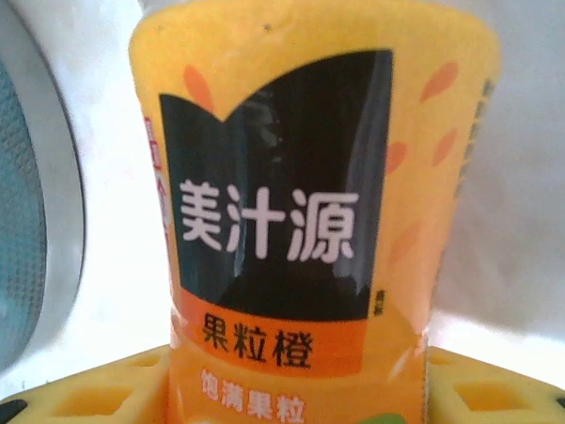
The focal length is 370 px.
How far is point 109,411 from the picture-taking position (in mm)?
69

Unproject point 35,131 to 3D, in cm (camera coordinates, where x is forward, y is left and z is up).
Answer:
(13.5, 9.0, 2.9)

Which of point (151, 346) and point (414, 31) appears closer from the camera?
point (414, 31)

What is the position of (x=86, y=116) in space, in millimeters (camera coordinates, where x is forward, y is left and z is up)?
(146, 77, 38)

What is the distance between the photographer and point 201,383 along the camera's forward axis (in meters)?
0.061

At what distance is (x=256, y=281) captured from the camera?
55 mm

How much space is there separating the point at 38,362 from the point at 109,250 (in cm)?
9.5

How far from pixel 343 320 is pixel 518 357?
0.074m

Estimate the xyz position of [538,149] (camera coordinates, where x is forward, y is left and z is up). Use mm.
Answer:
(88, -62, 15)

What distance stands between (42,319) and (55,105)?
0.089 meters

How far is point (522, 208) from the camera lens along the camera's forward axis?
0.092m

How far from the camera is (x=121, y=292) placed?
0.158 metres

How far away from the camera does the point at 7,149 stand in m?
0.126

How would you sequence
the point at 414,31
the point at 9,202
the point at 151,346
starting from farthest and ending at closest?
the point at 151,346 → the point at 9,202 → the point at 414,31

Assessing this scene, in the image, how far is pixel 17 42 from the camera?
14.0 centimetres

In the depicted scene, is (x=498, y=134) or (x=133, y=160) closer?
(x=498, y=134)

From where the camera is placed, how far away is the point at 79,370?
0.182 meters

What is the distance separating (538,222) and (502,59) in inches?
1.61

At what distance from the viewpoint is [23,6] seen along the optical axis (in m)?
0.147

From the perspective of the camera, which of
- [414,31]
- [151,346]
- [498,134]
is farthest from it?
[151,346]

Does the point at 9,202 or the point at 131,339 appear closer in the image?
the point at 9,202

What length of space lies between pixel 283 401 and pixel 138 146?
112 millimetres

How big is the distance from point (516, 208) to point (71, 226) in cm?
15.5
